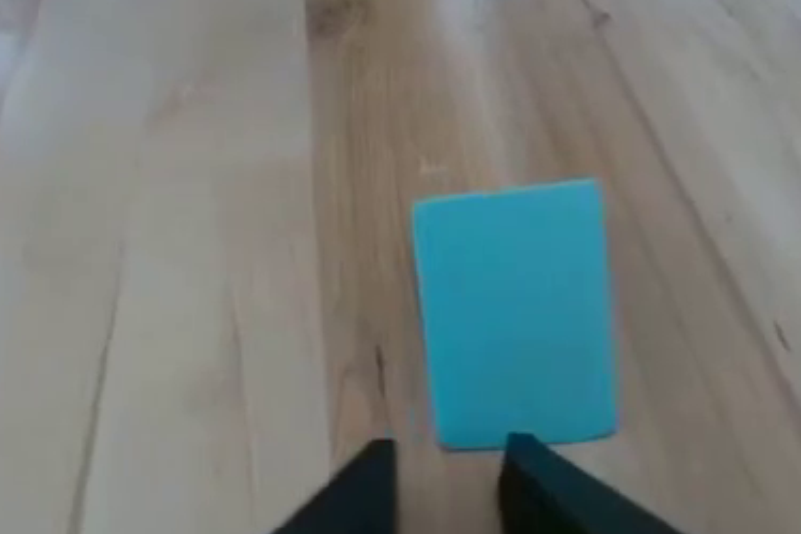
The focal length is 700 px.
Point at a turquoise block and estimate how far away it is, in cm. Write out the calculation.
Location: (511, 244)
Opposite edges: (423, 324), (610, 308)
Size in pixels = sqrt((610 - 423)^2 + (324 - 308)^2) = 188 px
Real size: about 3.0 cm
Distance = focal length * real size / size in pixels = 700 * 3.0 / 188 = 11.2 cm
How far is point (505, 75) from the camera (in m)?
0.170
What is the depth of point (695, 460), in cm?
10.9
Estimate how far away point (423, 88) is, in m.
0.172
